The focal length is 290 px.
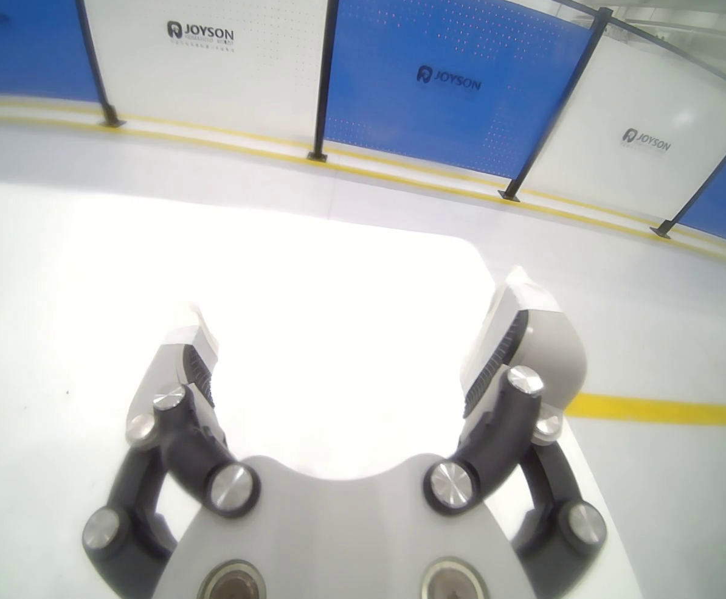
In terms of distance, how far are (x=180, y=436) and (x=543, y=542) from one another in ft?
0.29

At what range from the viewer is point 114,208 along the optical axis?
0.34 m

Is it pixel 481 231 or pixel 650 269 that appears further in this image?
pixel 650 269

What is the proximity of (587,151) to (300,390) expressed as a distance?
271.5cm

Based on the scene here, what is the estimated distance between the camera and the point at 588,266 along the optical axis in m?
1.82

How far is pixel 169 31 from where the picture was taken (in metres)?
1.53

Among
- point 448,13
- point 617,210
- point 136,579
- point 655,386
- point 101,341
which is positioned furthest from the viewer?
point 617,210

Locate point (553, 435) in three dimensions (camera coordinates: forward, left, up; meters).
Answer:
(0.074, -0.049, -0.035)

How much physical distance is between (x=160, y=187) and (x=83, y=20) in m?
1.25

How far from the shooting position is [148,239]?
0.31m

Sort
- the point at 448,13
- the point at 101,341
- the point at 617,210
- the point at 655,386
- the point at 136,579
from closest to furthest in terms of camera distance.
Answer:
1. the point at 136,579
2. the point at 101,341
3. the point at 655,386
4. the point at 448,13
5. the point at 617,210

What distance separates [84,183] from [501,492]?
2.07 meters

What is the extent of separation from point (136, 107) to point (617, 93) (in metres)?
3.25

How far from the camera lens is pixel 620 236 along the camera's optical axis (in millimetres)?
2219

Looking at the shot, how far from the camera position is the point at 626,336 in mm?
1448

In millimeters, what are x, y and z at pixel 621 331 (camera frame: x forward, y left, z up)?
(1463, -1314, -166)

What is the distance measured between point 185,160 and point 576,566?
7.182 feet

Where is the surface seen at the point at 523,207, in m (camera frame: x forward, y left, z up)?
(2.206, -1.223, 0.704)

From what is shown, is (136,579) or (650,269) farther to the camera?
(650,269)

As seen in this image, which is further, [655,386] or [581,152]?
[581,152]

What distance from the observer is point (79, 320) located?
0.23m

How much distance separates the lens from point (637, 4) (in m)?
1.56

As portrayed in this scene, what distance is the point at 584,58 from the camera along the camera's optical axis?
5.298 feet
